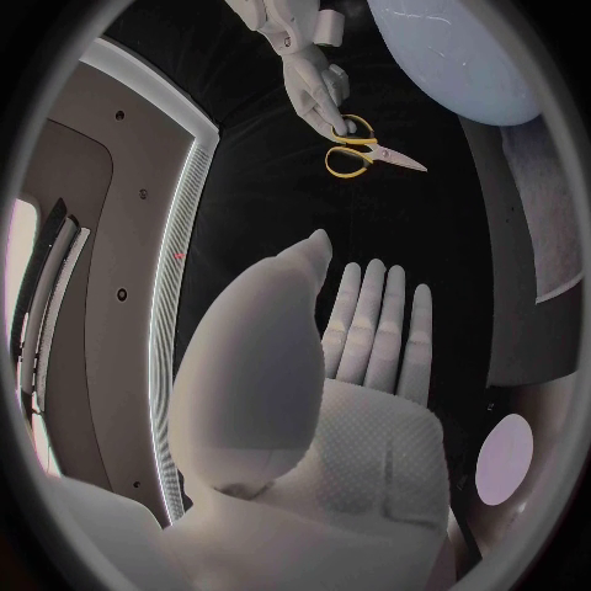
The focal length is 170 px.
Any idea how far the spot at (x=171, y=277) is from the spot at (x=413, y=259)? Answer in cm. 147.4cm.
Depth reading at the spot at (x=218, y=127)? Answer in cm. 111.0cm.
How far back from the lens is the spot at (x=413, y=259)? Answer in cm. 48.4cm.
